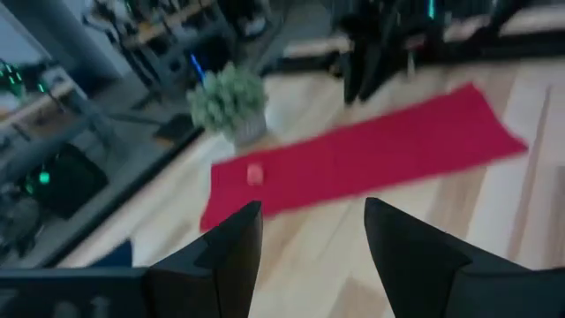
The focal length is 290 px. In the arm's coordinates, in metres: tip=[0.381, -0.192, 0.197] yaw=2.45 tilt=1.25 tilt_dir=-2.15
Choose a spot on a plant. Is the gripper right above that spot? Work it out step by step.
Plant: at (228, 98)
Spot straight below the gripper: below the image
Offset right in the image ~ -0.158 m
Offset up in the image ~ 0.396 m
Image right, in the arm's axes = (cos(yaw), sin(yaw)) = (cos(2.45), sin(2.45)) = (-0.770, 0.638)
Image up, in the arm's axes = (-sin(yaw), cos(yaw)) = (-0.638, -0.770)
Move = offset right * image right + offset up * image up = -0.158 * (-0.770, 0.638) + 0.396 * (-0.638, -0.770) = (-0.131, -0.406) m
Target = tip + move = (0.381, -0.192) + (-0.131, -0.406) = (0.250, -0.598) m
Distance to move = sqrt((-0.131)**2 + (-0.406)**2) = 0.427 m
Lined up (within 0.02 m)? 0.427 >= 0.02, so no
